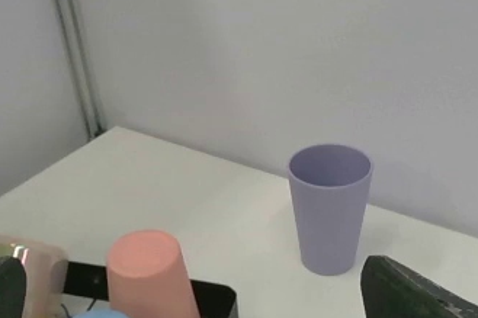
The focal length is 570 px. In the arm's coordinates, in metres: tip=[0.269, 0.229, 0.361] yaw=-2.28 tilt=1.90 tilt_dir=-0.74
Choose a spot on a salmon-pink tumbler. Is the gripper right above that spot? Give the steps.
Salmon-pink tumbler: pixel (146, 272)
Going straight down, the gripper lands: below the image
Gap right in the image ~ -0.058 m
Gap up in the image ~ 0.231 m
Image right, in the arm's axes = (cos(yaw), sin(yaw)) = (cos(-2.28), sin(-2.28)) = (-0.651, -0.759)
Image up, in the arm's axes = (-sin(yaw), cos(yaw)) = (0.759, -0.651)
Move = gap right * image right + gap up * image up = -0.058 * (-0.651, -0.759) + 0.231 * (0.759, -0.651) = (0.213, -0.106) m
Goal = tip + move = (0.269, 0.229) + (0.213, -0.106) = (0.482, 0.123) m
Distance to move = sqrt(0.213**2 + (-0.106)**2) = 0.238 m
Lined up (within 0.02 m)? 0.238 >= 0.02, so no
